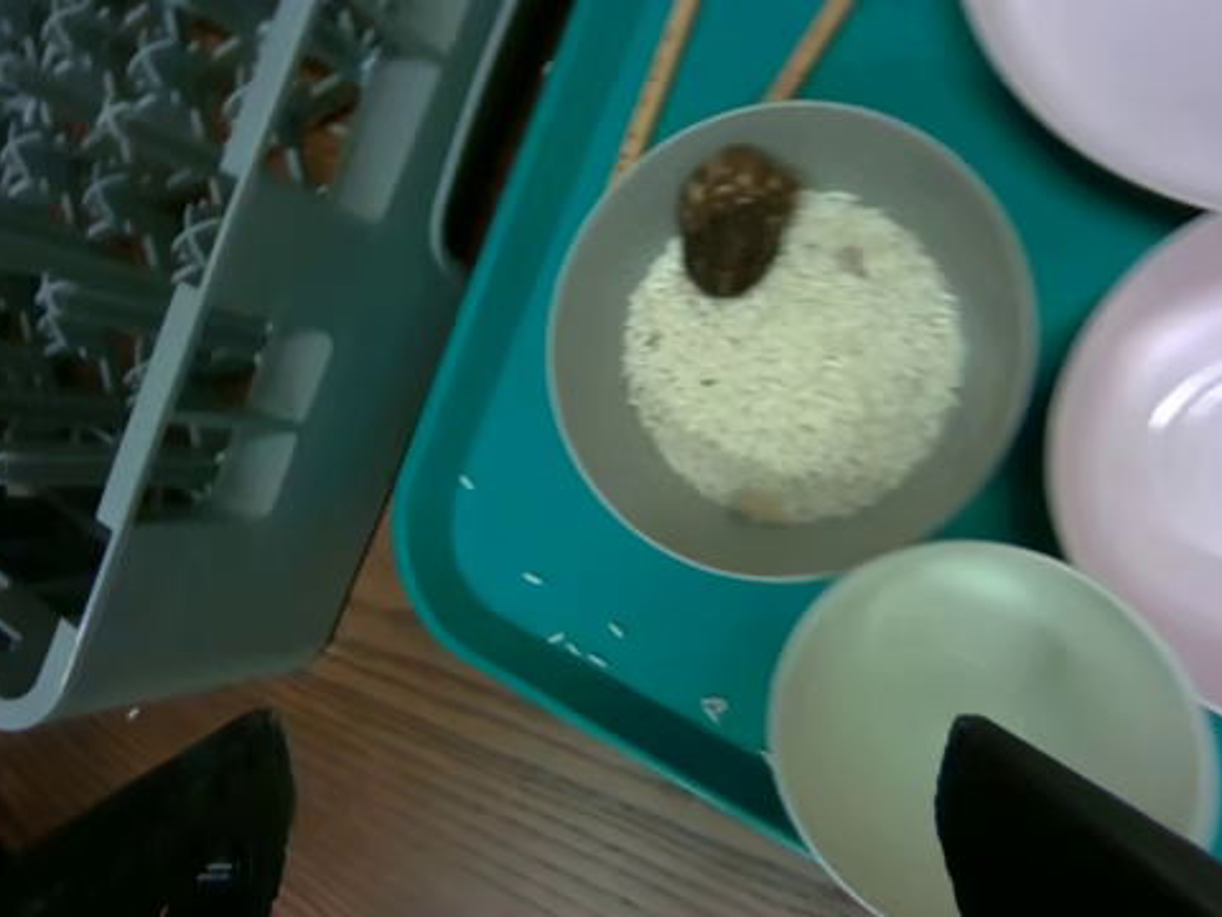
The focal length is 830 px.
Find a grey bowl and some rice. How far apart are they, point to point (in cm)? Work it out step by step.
Grey bowl: pixel (859, 154), depth ≈ 21.0 cm
Rice: pixel (798, 380), depth ≈ 23.7 cm
Offset across the image ≈ 5.6 cm
Depth offset = 23.7 − 21.0 = 2.7 cm
Distance = √(offset across the image² + depth offset²) = √(5.6² + 2.7²) = 6.2 cm
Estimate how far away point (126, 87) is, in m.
0.337
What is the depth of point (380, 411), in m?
0.276
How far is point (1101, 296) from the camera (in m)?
0.221
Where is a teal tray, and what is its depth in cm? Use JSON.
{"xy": [525, 564], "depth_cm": 27.8}
